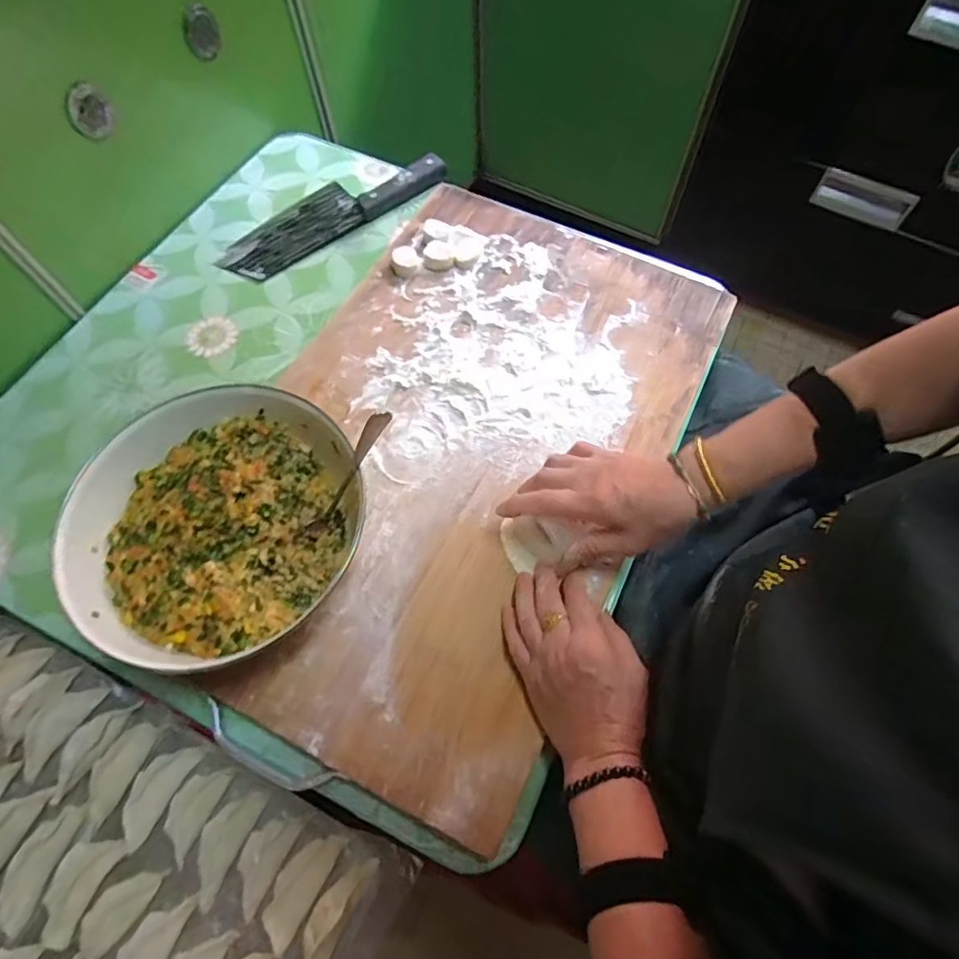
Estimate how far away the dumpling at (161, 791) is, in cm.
41.0
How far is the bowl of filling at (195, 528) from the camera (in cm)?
41.5
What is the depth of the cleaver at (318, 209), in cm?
61.9
